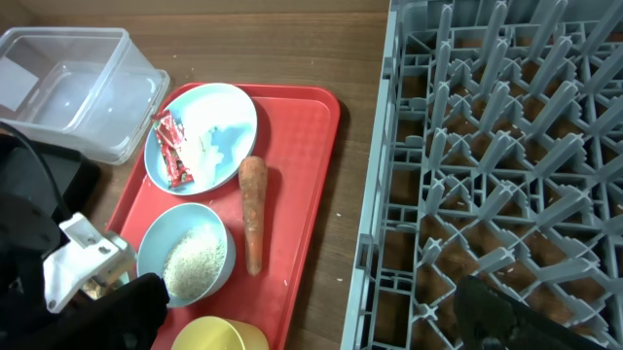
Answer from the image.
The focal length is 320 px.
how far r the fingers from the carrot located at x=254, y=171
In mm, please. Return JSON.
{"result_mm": 307}
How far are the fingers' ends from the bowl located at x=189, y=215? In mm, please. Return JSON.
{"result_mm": 333}
